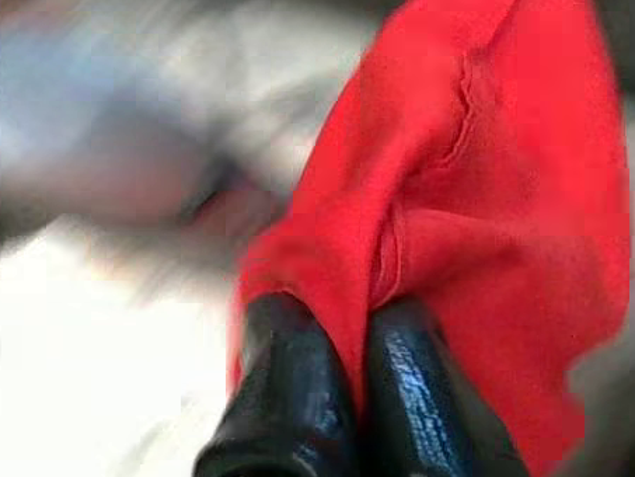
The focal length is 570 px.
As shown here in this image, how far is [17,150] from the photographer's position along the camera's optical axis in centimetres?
23.2

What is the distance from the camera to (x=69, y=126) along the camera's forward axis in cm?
23.9

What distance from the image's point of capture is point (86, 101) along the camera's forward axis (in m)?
0.243

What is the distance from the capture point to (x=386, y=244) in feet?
0.257

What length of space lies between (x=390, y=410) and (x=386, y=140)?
49 millimetres

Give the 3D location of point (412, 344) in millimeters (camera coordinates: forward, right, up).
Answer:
(67, 11, -12)

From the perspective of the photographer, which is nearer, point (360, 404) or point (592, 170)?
point (360, 404)

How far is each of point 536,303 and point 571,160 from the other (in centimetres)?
3.7

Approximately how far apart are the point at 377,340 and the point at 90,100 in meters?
0.218

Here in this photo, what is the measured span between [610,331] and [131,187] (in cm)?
20.4

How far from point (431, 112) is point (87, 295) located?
997 mm

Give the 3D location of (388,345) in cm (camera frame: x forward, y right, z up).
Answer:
(6.7, 0.8, -1.3)

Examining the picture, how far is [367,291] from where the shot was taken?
2.89 inches

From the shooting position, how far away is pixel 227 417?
0.059m

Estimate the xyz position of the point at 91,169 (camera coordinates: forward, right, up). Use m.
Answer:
(0.246, -0.101, 0.031)

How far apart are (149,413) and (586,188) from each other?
2.653ft

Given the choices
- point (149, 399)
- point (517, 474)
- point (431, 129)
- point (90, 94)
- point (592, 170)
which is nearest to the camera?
point (517, 474)

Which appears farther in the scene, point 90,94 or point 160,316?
point 160,316

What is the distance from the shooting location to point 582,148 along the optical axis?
5.13 inches

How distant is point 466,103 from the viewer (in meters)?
0.108

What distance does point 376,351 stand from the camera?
0.222ft

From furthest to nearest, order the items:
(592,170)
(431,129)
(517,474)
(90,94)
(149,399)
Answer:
(149,399)
(90,94)
(592,170)
(431,129)
(517,474)

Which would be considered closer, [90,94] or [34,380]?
[90,94]
